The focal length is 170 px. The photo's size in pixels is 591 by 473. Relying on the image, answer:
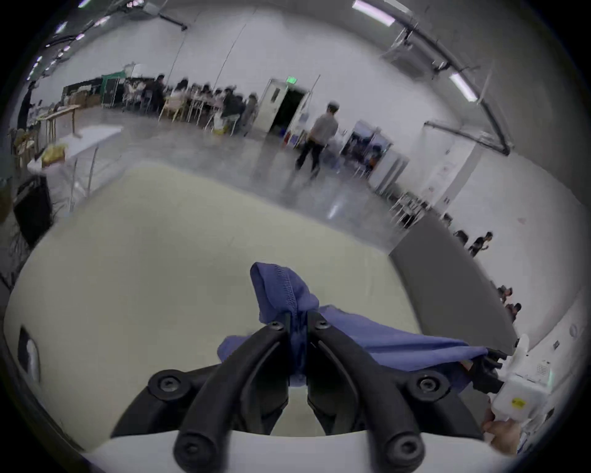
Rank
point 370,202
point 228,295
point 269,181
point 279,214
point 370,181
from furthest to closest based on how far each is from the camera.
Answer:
point 370,181 > point 370,202 > point 269,181 > point 279,214 > point 228,295

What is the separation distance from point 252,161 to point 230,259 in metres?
2.79

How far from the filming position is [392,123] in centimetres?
500.0

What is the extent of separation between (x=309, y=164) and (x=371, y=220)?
240.8 centimetres

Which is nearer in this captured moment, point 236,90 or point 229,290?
point 229,290

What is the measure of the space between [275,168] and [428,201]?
6.35 m

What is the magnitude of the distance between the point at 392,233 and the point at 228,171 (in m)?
3.45

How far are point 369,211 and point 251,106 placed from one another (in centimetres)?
411.7

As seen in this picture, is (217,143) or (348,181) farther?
(348,181)

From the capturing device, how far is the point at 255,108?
3.92 meters

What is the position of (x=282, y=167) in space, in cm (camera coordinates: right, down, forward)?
(-27.5, -139.9, 336.3)

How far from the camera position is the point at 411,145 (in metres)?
5.36

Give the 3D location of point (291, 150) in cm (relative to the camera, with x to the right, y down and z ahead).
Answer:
(-14.7, -271.4, 508.1)

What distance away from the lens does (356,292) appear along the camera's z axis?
0.80m

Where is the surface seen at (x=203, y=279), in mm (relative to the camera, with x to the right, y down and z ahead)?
(-309, 142, 525)

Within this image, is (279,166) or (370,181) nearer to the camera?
(279,166)

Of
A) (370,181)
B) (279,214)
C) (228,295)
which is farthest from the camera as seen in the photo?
(370,181)

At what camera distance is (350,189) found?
15.039 feet

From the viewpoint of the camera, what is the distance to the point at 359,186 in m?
5.42

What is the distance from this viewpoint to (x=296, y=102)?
5032 millimetres

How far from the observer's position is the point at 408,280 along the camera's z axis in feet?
3.29

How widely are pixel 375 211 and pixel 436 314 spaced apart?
3790 mm

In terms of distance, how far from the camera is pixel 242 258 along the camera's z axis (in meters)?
0.67
